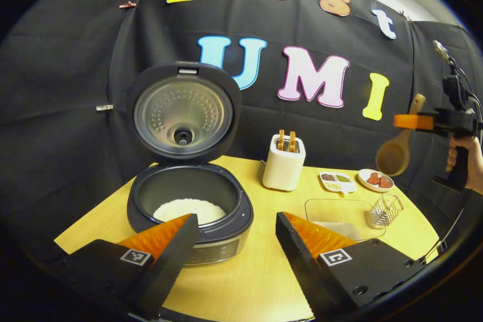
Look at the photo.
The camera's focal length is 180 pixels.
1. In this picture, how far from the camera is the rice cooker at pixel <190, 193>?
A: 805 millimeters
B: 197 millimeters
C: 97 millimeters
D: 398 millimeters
D
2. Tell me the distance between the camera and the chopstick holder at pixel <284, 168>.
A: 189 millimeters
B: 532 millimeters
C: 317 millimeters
B
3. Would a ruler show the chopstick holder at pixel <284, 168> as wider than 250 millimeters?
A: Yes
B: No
B
